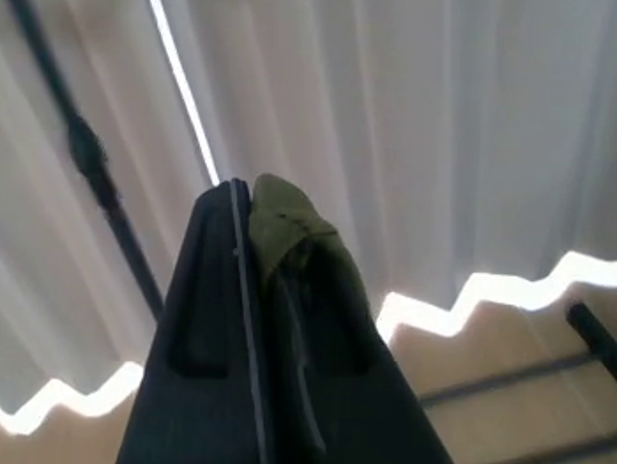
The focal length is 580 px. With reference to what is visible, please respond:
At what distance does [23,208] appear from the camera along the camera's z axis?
2.898ft

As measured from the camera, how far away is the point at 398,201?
42.20 inches

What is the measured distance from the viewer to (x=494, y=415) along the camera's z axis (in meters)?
1.164

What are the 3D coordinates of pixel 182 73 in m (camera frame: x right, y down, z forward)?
(-0.178, -0.224, 0.792)

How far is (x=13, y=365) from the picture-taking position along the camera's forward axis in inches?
45.16

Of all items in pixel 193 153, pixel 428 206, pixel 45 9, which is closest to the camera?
pixel 45 9

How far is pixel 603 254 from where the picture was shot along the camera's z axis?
129.8cm

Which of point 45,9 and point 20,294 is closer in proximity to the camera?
point 45,9

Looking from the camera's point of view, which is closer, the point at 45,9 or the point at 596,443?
the point at 45,9

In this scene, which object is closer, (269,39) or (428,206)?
(269,39)

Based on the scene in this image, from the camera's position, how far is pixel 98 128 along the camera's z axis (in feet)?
2.693

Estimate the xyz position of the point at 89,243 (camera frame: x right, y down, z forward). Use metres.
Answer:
(-0.384, 0.020, 0.961)

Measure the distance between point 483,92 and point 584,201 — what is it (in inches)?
14.13

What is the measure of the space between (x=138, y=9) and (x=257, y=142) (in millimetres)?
276

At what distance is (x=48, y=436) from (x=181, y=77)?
87.3cm

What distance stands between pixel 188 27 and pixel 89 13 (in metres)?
0.132

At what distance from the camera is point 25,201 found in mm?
876

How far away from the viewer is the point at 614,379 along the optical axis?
3.903 feet

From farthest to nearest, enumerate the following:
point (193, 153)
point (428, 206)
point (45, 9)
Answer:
1. point (428, 206)
2. point (193, 153)
3. point (45, 9)

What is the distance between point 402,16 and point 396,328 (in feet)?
2.298

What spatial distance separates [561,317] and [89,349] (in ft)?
3.229

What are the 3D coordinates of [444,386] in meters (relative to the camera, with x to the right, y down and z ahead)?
(0.261, 0.306, 1.212)

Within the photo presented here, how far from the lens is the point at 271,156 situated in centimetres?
93.7
